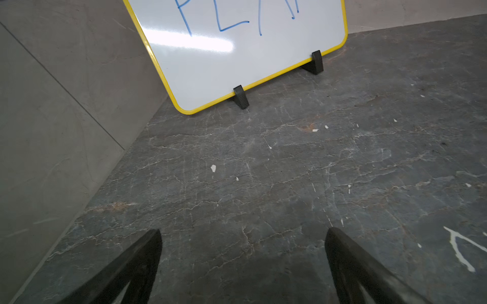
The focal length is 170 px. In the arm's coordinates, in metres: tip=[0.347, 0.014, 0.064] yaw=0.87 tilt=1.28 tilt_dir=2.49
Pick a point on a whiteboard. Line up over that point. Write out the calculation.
Whiteboard: at (219, 45)
Going straight down, the gripper lands at: (255, 266)
Gap right in the picture ≈ -0.026 m
Gap up in the picture ≈ 0.226 m
Picture right, in the arm's axes = (cos(yaw), sin(yaw)) = (cos(0.87), sin(0.87)) = (0.645, 0.764)
Picture up, in the arm's axes = (-sin(yaw), cos(yaw)) = (-0.764, 0.645)
Move = gap right × picture right + gap up × picture up = -0.026 × (0.645, 0.764) + 0.226 × (-0.764, 0.645) = (-0.189, 0.126) m
New position = tip + move = (0.347, 0.014) + (-0.189, 0.126) = (0.158, 0.140) m
Distance to move = √((-0.189)² + 0.126²) = 0.227 m
Lined up already (within 0.02 m)? 0.227 ≥ 0.02, so no
